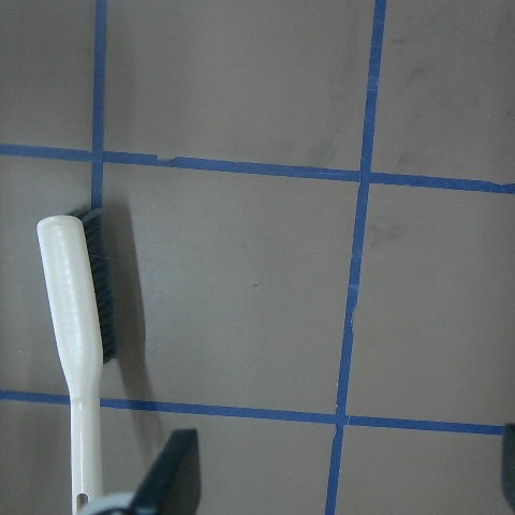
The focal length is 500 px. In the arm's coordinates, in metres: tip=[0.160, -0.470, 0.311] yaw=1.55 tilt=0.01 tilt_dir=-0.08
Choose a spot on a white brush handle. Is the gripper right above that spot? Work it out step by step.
White brush handle: at (59, 233)
Going straight down, the gripper lands at: (325, 285)
Gap right in the image ≈ -0.219 m
Gap up in the image ≈ 0.056 m
Image right, in the arm's axes = (cos(yaw), sin(yaw)) = (cos(1.55), sin(1.55)) = (0.021, 1.000)
Image up, in the arm's axes = (-sin(yaw), cos(yaw)) = (-1.000, 0.021)
Move = gap right × image right + gap up × image up = -0.219 × (0.021, 1.000) + 0.056 × (-1.000, 0.021) = (-0.061, -0.218) m
Target = tip + move = (0.160, -0.470) + (-0.061, -0.218) = (0.099, -0.688) m
Length of the move = √((-0.061)² + (-0.218)²) = 0.226 m
Lined up (within 0.02 m)? 0.226 ≥ 0.02, so no
